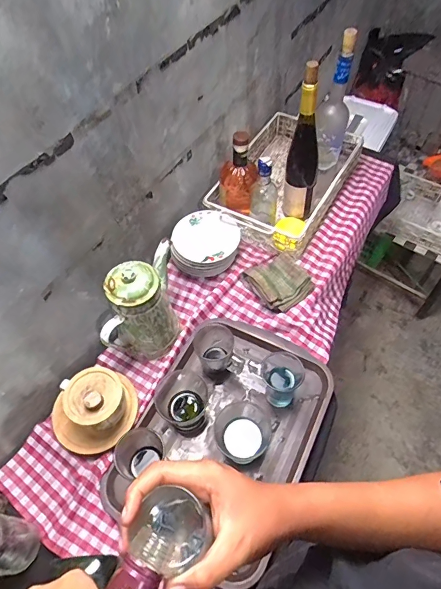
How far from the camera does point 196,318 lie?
848mm

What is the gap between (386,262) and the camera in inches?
69.75

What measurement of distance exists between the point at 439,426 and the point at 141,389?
121.5 cm

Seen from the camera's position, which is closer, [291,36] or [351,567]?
[351,567]

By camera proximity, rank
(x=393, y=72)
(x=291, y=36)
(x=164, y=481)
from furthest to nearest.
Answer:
(x=393, y=72), (x=291, y=36), (x=164, y=481)

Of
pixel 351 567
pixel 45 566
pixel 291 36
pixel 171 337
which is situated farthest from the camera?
pixel 291 36

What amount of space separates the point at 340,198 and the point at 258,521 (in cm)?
86.9

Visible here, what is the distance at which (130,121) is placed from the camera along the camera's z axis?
25.66 inches

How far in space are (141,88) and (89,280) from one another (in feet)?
1.12

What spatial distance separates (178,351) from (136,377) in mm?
102

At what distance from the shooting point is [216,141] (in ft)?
3.04

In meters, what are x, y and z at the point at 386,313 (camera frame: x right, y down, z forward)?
(0.728, 0.081, 1.722)

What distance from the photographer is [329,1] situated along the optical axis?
1.09 m

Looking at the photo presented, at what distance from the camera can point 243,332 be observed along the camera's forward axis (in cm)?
84.6

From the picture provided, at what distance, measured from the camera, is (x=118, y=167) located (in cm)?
67.5

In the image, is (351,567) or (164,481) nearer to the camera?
(164,481)

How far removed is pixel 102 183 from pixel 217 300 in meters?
0.35

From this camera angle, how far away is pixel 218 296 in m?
0.88

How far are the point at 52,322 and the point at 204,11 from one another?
23.94 inches

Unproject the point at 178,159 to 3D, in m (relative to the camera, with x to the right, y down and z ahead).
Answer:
(-0.088, -0.283, 0.824)

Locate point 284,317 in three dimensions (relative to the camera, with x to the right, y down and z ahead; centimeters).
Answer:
(13.4, 4.8, 82.7)

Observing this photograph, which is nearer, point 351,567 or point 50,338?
point 351,567

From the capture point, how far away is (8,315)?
59.7cm
